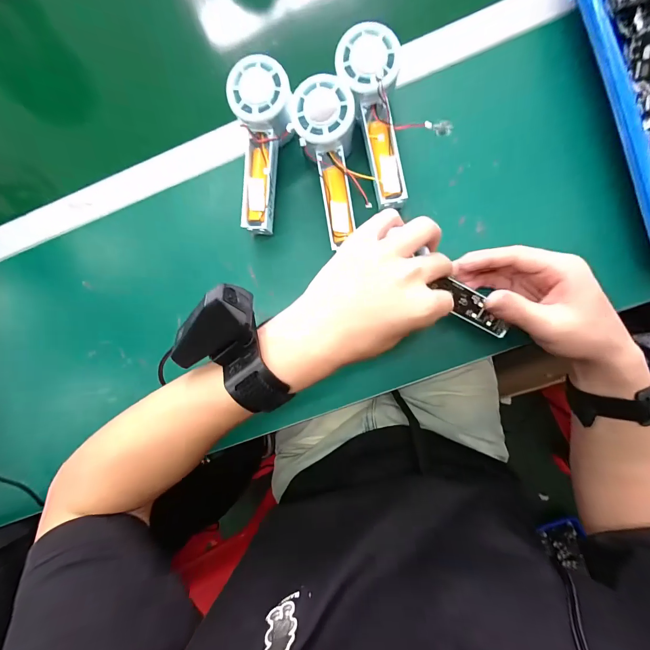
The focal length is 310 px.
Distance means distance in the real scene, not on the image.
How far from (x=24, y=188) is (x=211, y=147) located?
319mm

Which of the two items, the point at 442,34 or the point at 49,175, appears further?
the point at 49,175

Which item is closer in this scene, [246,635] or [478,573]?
[246,635]

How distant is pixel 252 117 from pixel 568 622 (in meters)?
0.448

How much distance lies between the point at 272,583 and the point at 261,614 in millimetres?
28

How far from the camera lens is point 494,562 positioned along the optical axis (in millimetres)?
247

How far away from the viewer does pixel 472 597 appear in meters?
0.212

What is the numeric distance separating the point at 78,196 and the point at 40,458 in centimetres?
31.3

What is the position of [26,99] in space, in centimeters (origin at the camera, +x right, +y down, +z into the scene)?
(-88.4, -66.7, 92.4)

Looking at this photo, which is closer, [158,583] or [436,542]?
[158,583]

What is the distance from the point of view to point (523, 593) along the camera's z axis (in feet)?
0.700

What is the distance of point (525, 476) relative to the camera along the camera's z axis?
71.6 centimetres

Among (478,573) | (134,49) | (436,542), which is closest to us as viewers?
(478,573)

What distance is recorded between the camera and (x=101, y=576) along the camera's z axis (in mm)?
207

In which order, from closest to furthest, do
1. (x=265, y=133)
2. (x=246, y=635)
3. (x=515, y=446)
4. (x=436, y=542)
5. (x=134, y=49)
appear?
(x=246, y=635) < (x=436, y=542) < (x=265, y=133) < (x=515, y=446) < (x=134, y=49)

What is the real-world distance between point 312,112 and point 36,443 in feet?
1.592

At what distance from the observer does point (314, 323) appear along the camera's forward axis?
0.711ft

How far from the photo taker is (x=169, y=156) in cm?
34.9

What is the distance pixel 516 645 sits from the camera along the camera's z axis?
0.590ft

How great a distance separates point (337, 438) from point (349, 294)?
30.2 centimetres

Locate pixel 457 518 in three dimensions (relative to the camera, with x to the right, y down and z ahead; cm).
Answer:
(13.2, 19.2, 31.1)

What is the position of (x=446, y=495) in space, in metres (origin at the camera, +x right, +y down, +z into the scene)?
(0.137, 0.192, 0.352)

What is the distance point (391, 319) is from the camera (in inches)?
7.98
